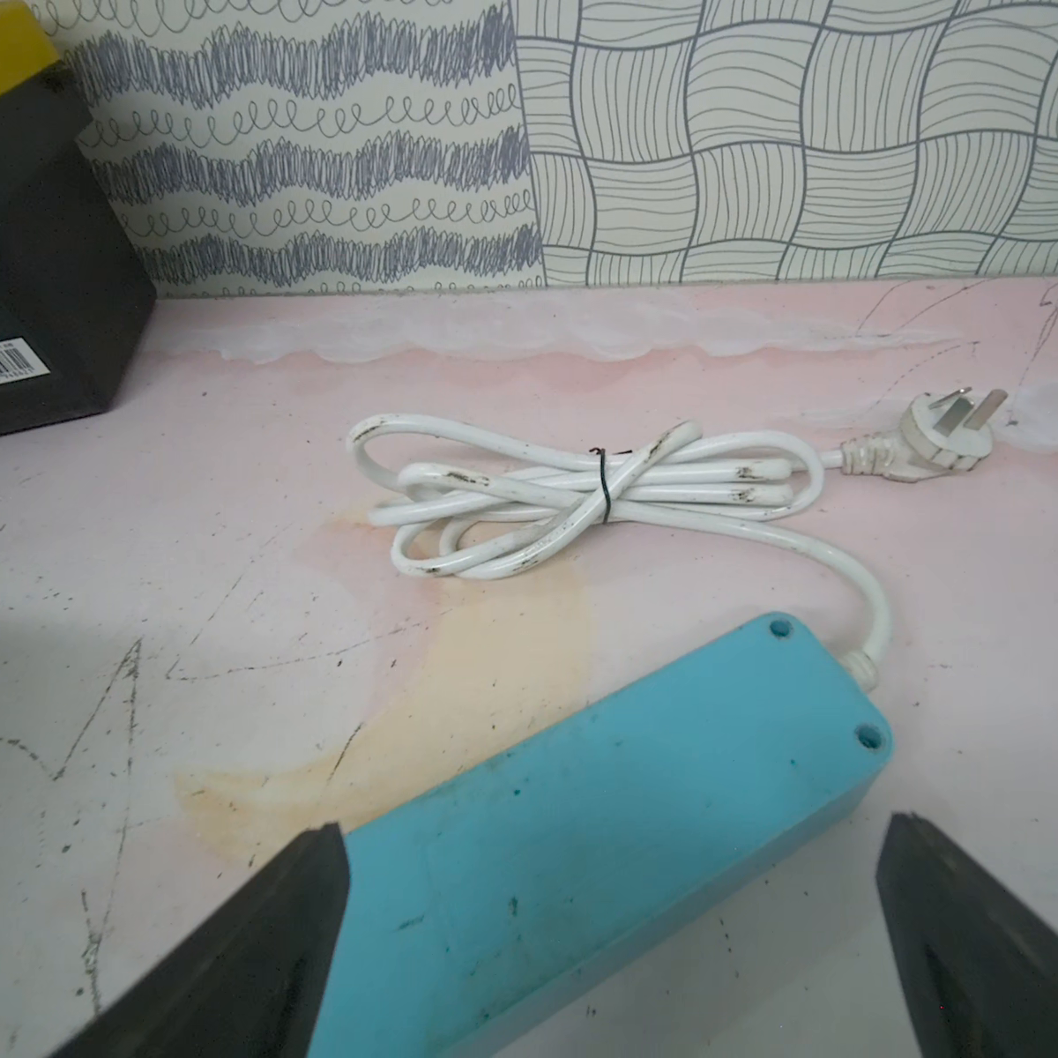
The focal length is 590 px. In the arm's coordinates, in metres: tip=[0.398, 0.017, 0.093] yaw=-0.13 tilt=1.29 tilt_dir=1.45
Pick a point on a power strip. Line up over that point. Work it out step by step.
Power strip: at (683, 733)
Where the gripper would land: (619, 944)
Gap right in the image ≈ 0.017 m
Gap up in the image ≈ 0.044 m
Image right, in the arm's axes = (cos(yaw), sin(yaw)) = (cos(-0.13), sin(-0.13)) = (0.992, -0.130)
Image up, in the arm's axes = (-sin(yaw), cos(yaw)) = (0.130, 0.992)
Move = gap right × image right + gap up × image up = 0.017 × (0.992, -0.130) + 0.044 × (0.130, 0.992) = (0.023, 0.041) m
New position = tip + move = (0.398, 0.017) + (0.023, 0.041) = (0.421, 0.058) m
Length of the move = √(0.023² + 0.041²) = 0.047 m
Lined up already (within 0.02 m)? 0.047 ≥ 0.02, so no
